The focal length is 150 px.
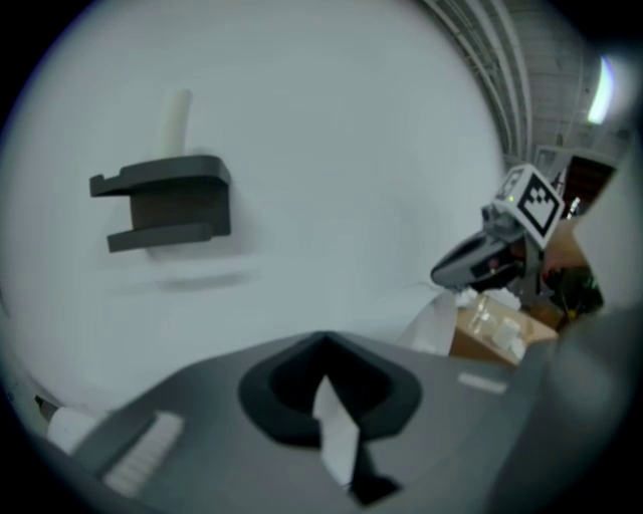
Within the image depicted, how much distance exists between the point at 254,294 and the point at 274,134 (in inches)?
11.27

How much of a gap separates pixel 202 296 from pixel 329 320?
29.4 cm

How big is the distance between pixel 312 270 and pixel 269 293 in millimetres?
99

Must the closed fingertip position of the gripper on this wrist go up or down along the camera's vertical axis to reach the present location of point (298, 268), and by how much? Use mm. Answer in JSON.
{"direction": "up", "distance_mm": 33}

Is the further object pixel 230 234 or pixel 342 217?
pixel 342 217

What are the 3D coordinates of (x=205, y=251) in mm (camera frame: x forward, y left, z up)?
(210, 191, 11)

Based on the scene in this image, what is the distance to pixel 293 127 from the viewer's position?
0.21 meters

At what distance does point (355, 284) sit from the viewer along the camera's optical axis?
1.246 feet

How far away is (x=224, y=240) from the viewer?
0.22 m

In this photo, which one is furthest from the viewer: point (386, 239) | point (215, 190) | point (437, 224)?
point (437, 224)

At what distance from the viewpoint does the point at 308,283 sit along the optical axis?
31.6 cm

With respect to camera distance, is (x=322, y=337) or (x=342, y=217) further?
(x=342, y=217)

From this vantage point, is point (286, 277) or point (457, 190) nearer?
point (286, 277)

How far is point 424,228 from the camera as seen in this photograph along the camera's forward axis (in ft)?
1.50

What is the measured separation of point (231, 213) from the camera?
0.697 ft

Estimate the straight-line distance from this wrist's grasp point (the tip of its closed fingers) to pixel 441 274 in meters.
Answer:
0.17

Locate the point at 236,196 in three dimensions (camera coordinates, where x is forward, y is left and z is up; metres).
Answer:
(0.208, 0.135, 0.097)

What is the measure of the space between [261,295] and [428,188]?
0.57 m

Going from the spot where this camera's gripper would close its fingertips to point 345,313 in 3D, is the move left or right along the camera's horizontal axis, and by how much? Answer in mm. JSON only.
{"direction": "right", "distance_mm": 53}

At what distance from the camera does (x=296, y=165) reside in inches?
9.17

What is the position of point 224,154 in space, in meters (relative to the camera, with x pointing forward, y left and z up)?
(0.179, 0.149, 0.159)

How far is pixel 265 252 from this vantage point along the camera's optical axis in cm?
25.6

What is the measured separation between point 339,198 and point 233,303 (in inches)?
11.38

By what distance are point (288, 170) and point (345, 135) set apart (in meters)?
0.14

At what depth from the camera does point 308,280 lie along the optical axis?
314 mm

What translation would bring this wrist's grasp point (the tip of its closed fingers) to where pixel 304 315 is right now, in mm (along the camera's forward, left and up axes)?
(227, 50, -81)

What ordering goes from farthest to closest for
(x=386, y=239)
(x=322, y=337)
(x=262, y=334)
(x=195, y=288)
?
(x=386, y=239), (x=262, y=334), (x=195, y=288), (x=322, y=337)
